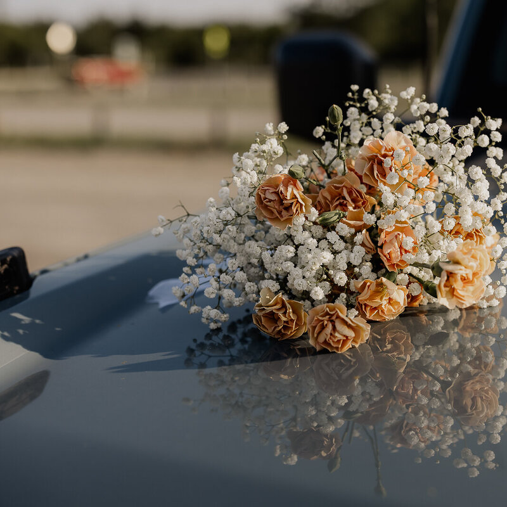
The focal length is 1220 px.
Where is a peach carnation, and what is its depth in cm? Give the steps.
Location: (379, 156)
Opposite edges: (353, 168), (417, 153)
Span in the image = √((417 − 353)² + (168 − 153)²) = 66 px
True span ≈ 5.5 cm
Distance from the camera = focal length × true span / span in the image = 1220 × 5.5 / 66 = 101.7 cm
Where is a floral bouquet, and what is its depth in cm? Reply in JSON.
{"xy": [354, 223], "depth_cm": 103.8}
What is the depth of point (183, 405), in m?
0.90
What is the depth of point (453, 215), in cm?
106.7
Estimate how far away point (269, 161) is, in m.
1.11
